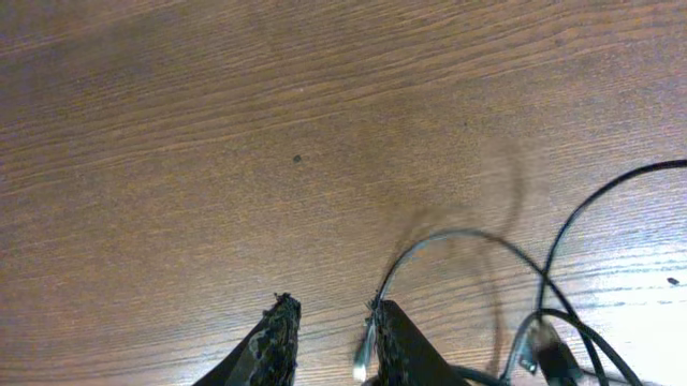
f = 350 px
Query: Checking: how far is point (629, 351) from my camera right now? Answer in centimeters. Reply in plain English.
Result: Close to 22 cm.
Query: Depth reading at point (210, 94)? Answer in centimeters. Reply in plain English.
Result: Roughly 25 cm.
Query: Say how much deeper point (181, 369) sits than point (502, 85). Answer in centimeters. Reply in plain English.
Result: It's 5 cm deeper.
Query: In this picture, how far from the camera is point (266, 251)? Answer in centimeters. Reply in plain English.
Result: The camera is 25 cm from point (266, 251).
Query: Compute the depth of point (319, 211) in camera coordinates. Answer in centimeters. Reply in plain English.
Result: Roughly 25 cm.
